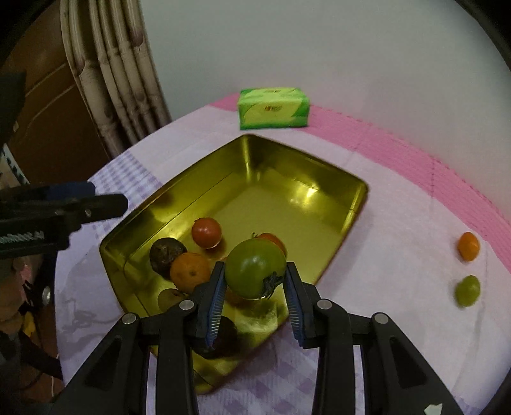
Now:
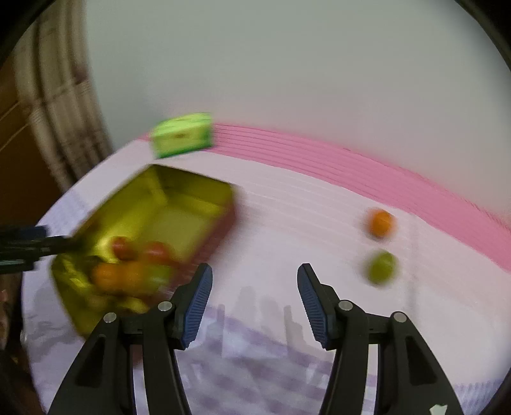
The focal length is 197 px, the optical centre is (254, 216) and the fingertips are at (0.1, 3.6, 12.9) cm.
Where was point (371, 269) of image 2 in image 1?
[459, 290]
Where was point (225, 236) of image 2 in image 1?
[346, 235]
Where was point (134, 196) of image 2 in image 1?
[225, 167]
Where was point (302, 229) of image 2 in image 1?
[411, 239]
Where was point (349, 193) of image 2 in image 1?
[442, 207]
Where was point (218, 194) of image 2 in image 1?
[338, 185]
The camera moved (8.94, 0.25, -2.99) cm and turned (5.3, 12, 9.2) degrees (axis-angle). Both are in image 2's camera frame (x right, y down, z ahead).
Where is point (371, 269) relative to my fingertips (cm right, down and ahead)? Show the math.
In image 1: (459, 290)
Lens distortion: too large to triangulate
Estimated depth ≈ 17.4 cm
Right of the camera ≈ 12.1 cm
Down from the camera ≈ 5.4 cm
Offset = (right, down, depth) − fingertips = (12.1, 5.4, 17.4) − (0.1, 3.6, 12.9) = (12.0, 1.8, 4.5) cm
Between the fingers? no
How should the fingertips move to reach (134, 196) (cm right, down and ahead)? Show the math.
In image 1: (225, 167)
Lens distortion: too large to triangulate
Estimated depth ≈ 27.1 cm
Right of the camera ≈ -19.0 cm
Down from the camera ≈ -3.3 cm
Offset = (right, down, depth) − fingertips = (-19.0, -3.3, 27.1) − (0.1, 3.6, 12.9) = (-19.1, -6.9, 14.2) cm
Between the fingers? no
